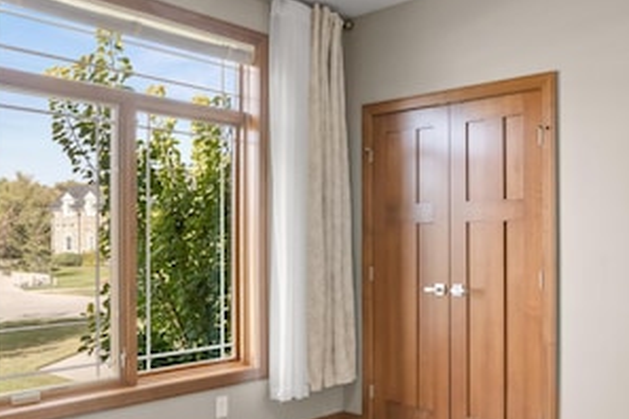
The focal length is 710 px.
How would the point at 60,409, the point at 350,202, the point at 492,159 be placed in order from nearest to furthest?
the point at 60,409 < the point at 492,159 < the point at 350,202

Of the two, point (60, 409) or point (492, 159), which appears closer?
point (60, 409)

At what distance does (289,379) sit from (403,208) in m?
1.25

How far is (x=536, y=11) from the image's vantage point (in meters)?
3.76

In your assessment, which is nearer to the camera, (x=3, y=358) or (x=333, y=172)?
(x=3, y=358)

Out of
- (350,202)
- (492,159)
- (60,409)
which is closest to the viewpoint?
(60,409)

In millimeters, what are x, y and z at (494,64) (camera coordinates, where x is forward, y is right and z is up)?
(3937, 1021, 812)

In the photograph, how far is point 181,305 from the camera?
403 cm

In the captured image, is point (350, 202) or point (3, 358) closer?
point (3, 358)

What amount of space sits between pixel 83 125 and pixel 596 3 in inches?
103

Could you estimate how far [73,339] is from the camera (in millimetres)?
3567

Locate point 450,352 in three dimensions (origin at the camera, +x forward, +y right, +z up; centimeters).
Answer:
(408, 81, -85)

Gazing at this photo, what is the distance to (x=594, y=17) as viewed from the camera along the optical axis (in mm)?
3511

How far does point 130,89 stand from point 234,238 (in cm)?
102

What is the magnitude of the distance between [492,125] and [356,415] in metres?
2.08

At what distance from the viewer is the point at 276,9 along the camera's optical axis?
14.1 ft

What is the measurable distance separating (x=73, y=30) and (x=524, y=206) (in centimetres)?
240

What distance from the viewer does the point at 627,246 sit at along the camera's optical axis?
3286 mm

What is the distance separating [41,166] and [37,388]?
102 centimetres

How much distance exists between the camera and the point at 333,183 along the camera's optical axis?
4491 mm

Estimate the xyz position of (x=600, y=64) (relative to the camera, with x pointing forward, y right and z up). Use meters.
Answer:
(3.47, 1.45, 0.73)

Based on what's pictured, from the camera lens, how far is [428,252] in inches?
166

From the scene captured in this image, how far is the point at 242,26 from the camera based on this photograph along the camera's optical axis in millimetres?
4222
